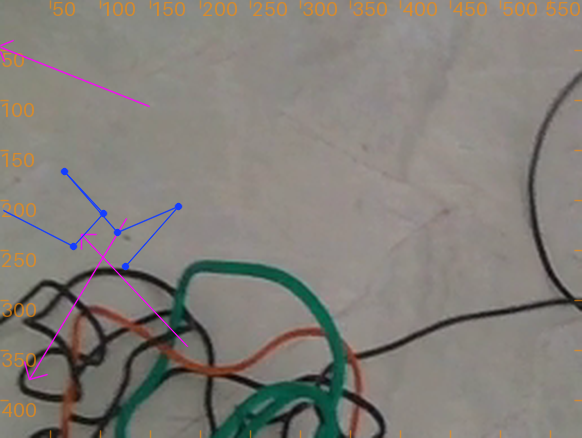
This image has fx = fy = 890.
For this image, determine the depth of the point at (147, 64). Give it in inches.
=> 10 inches
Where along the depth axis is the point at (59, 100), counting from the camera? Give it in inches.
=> 10 inches
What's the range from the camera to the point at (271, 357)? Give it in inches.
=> 10 inches
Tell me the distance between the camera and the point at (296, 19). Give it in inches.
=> 11 inches
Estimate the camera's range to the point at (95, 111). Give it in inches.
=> 10 inches
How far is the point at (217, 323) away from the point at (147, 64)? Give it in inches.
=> 3 inches
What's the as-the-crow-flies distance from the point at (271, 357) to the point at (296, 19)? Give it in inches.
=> 4 inches
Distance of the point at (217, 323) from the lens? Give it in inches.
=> 10 inches
